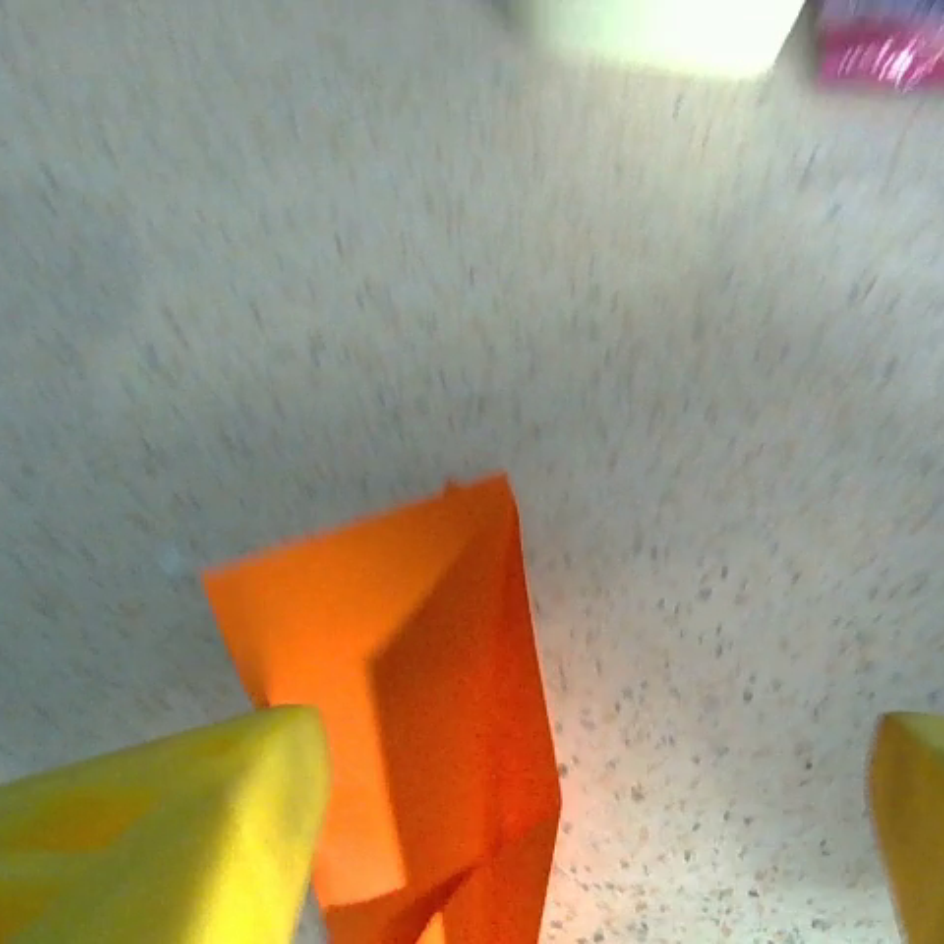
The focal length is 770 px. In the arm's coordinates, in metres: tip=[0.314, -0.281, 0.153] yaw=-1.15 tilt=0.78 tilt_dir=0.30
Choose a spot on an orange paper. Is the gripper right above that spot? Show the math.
Orange paper: pixel (421, 874)
Spot straight below the gripper: (543, 727)
Gap right in the picture ~ -0.032 m
Gap up in the picture ~ -0.036 m
Picture right, in the arm's axes = (cos(yaw), sin(yaw)) = (cos(-1.15), sin(-1.15)) = (0.408, -0.913)
Picture up, in the arm's axes = (-sin(yaw), cos(yaw)) = (0.913, 0.408)
Move = gap right * picture right + gap up * picture up = -0.032 * (0.408, -0.913) + (-0.036) * (0.913, 0.408) = (-0.046, 0.015) m
Target = tip + move = (0.314, -0.281) + (-0.046, 0.015) = (0.268, -0.266) m
Distance to move = sqrt((-0.046)**2 + 0.015**2) = 0.048 m
Lined up (within 0.02 m)? 0.048 >= 0.02, so no
